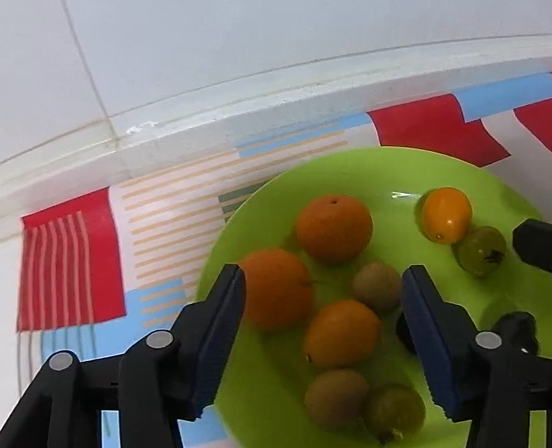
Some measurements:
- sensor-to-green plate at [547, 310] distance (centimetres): 15
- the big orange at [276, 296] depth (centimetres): 16
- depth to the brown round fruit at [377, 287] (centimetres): 17
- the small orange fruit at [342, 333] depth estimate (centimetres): 15
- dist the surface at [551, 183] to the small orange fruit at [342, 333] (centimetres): 21
